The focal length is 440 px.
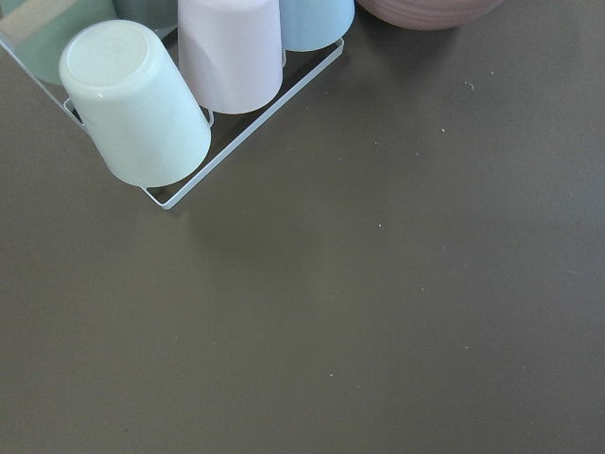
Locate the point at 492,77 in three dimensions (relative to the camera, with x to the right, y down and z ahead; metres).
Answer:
(0.184, -0.148, 0.427)

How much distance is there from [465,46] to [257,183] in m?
0.246

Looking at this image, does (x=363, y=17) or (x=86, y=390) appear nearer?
(x=86, y=390)

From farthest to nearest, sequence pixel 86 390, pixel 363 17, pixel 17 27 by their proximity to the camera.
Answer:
pixel 363 17 → pixel 86 390 → pixel 17 27

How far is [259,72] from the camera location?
0.286 meters

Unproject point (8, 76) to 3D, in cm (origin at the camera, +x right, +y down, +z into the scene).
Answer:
(-27.3, -14.2, 40.4)

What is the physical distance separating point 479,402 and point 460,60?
12.44 inches

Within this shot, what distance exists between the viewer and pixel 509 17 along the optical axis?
1.446 feet

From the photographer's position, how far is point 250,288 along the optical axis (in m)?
0.377

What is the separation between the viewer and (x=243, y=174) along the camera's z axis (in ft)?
1.300

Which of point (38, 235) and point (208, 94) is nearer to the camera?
point (208, 94)

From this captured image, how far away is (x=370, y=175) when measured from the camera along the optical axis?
40.1cm

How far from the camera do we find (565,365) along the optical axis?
0.375 metres

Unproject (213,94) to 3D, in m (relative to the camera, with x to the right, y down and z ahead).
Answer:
(-0.060, -0.090, 0.293)

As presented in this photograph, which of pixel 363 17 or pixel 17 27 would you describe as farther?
pixel 363 17

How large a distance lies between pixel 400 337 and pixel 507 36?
314 mm

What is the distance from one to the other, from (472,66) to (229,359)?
1.165 feet

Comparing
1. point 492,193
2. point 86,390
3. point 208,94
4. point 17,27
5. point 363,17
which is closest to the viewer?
point 17,27

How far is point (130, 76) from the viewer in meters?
0.230

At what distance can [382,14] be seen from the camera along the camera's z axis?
14.99 inches

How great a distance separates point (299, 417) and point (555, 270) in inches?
10.16

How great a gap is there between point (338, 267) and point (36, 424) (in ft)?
0.901

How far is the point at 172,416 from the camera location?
35.4cm
